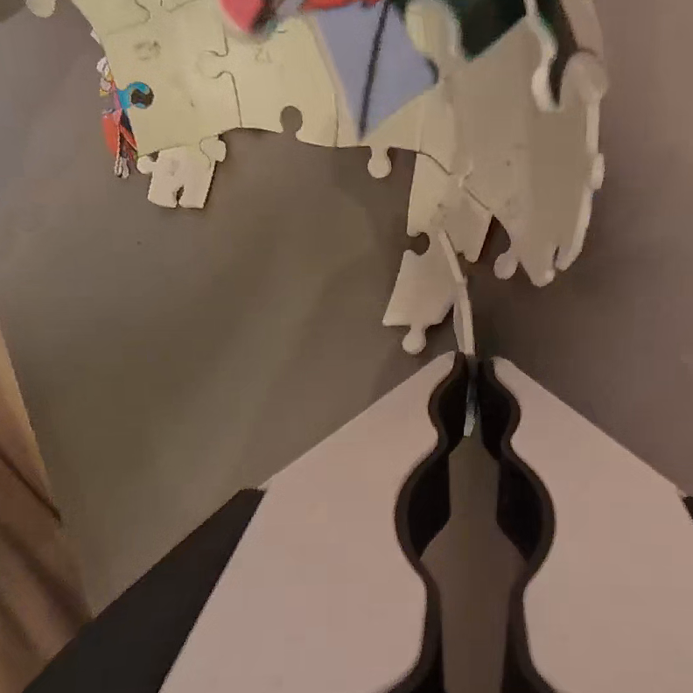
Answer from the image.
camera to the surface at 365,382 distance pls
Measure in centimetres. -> roughly 18.3 centimeters
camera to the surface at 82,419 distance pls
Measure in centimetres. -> roughly 27.4 centimeters
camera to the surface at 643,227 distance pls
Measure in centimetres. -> roughly 13.5 centimeters
